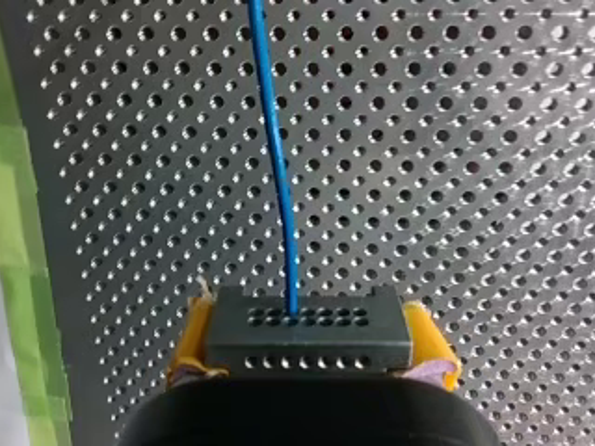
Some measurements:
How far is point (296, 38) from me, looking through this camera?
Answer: Roughly 33.4 centimetres.
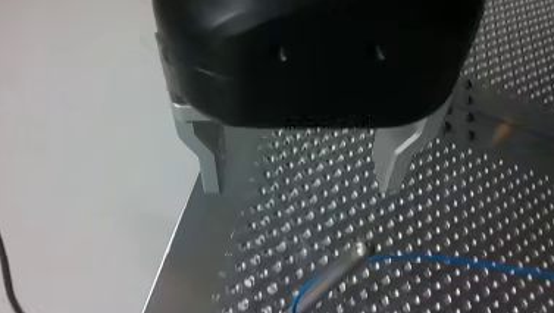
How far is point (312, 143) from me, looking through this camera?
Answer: Roughly 47.6 centimetres.
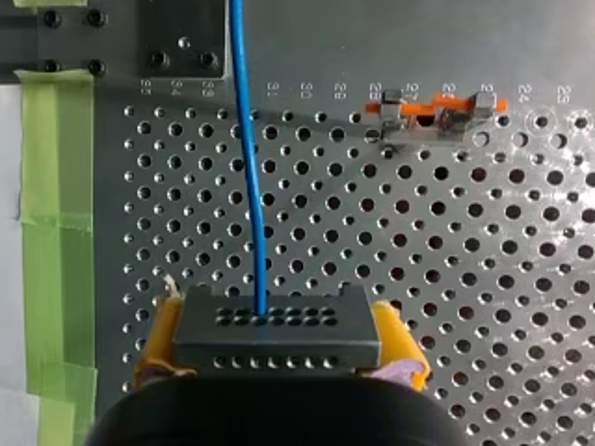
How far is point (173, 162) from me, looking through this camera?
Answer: Roughly 35.0 centimetres.
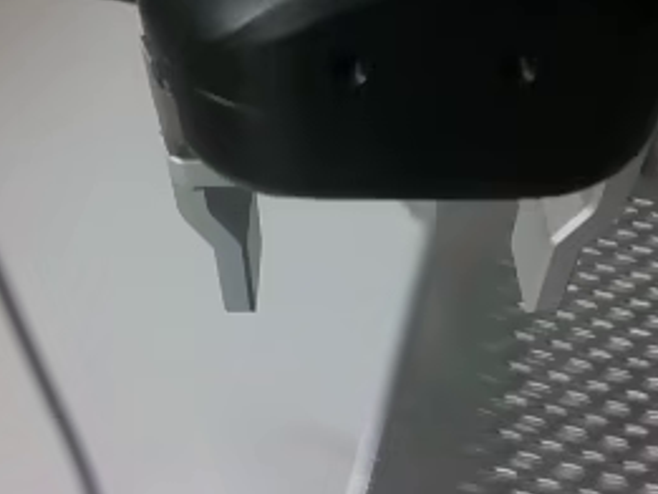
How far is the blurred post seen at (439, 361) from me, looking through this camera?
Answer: Roughly 40.2 centimetres.
